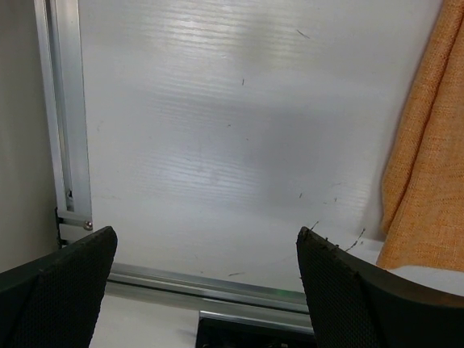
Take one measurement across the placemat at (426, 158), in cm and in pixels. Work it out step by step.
Physical size ≈ 18.3 cm
Edges: (426, 47), (426, 266)
Size in the image = 266 − 47 = 219 px
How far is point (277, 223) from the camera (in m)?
0.306
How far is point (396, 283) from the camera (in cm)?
8.3
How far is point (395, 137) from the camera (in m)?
0.259
